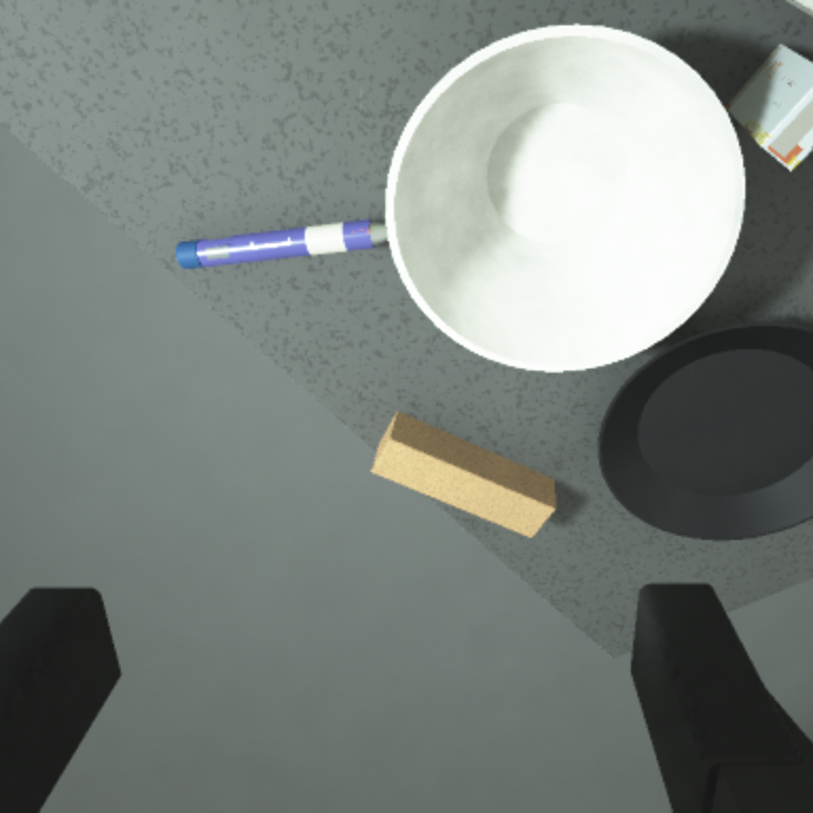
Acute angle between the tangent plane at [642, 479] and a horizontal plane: 32 degrees
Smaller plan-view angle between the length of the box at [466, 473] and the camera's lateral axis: 23 degrees
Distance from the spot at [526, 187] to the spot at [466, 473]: 0.20 m
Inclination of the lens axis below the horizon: 53 degrees
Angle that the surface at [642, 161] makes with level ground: 55 degrees
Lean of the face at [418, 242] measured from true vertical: 27 degrees
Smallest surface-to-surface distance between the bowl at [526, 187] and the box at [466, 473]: 0.12 m
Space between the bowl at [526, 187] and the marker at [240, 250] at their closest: 0.03 m
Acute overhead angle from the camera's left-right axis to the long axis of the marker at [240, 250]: 11 degrees
